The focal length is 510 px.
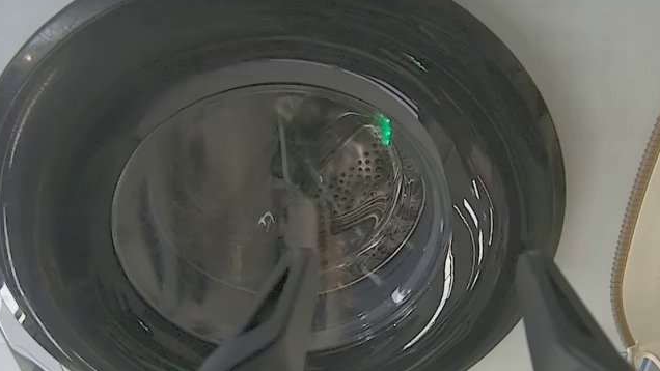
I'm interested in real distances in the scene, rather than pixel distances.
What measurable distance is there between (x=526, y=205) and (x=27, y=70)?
36.1 centimetres

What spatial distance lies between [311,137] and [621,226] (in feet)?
0.991

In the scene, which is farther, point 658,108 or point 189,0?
point 658,108

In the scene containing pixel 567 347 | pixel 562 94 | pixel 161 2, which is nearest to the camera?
pixel 567 347

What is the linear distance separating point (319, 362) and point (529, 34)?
371 millimetres

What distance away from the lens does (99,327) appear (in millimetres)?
463

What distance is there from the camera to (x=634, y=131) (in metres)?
0.423

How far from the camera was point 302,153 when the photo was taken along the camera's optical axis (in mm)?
472

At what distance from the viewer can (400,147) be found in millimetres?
457

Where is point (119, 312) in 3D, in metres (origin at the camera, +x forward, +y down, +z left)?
(0.468, 0.110, 0.178)

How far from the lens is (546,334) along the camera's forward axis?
8.3 centimetres

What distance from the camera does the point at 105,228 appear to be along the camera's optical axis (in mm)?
433

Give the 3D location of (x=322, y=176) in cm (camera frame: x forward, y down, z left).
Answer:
(48.4, -0.7, 0.6)

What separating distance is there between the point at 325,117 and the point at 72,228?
0.698 ft

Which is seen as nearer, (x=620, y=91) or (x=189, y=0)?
(x=189, y=0)

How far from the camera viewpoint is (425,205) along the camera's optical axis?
0.478 meters

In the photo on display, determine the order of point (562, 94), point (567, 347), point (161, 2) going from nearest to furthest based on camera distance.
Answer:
point (567, 347)
point (161, 2)
point (562, 94)

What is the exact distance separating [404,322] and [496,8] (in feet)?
1.001

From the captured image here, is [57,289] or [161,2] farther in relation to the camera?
[57,289]

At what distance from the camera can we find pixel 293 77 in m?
0.378

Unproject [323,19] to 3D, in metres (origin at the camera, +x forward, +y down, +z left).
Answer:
(0.333, -0.107, 0.004)

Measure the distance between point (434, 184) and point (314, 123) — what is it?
4.67 inches

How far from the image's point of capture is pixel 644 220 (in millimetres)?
444
